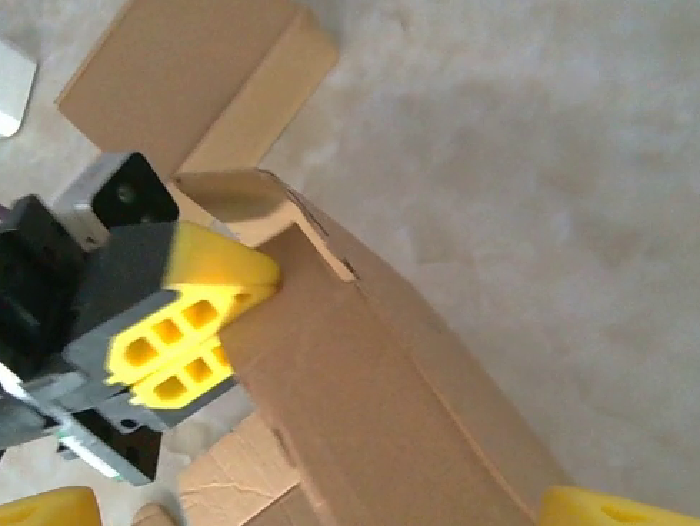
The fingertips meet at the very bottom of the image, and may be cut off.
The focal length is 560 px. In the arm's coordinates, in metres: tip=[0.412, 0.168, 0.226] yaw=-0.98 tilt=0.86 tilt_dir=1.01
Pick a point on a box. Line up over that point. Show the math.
Box: pixel (425, 475)
Spot straight below the gripper: (415, 505)
Error right in the picture: about 0.003 m
Error up in the picture: about 0.008 m
Picture right, in the arm's axes = (cos(yaw), sin(yaw)) = (cos(-0.98), sin(-0.98)) = (0.557, -0.830)
Picture up, in the arm's axes = (-sin(yaw), cos(yaw)) = (0.830, 0.557)
Move = error right * picture right + error up * picture up = 0.003 * (0.557, -0.830) + 0.008 * (0.830, 0.557) = (0.008, 0.002) m
New position = tip + move = (0.412, 0.168) + (0.008, 0.002) = (0.420, 0.170) m
Length of the move = sqrt(0.008^2 + 0.002^2) = 0.008 m
Lined up to begin with (within 0.02 m)? 0.008 < 0.02, so yes
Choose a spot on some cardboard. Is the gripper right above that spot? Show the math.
Cardboard: pixel (206, 65)
Spot straight below the gripper: (415, 505)
Error right in the picture: about -0.147 m
Error up in the picture: about 0.266 m
Picture right, in the arm's axes = (cos(yaw), sin(yaw)) = (cos(-0.98), sin(-0.98)) = (0.557, -0.830)
Picture up, in the arm's axes = (-sin(yaw), cos(yaw)) = (0.830, 0.557)
Move = error right * picture right + error up * picture up = -0.147 * (0.557, -0.830) + 0.266 * (0.830, 0.557) = (0.139, 0.270) m
New position = tip + move = (0.412, 0.168) + (0.139, 0.270) = (0.551, 0.438) m
Length of the move = sqrt(0.139^2 + 0.270^2) = 0.304 m
Lined up (within 0.02 m)? 0.304 >= 0.02, so no
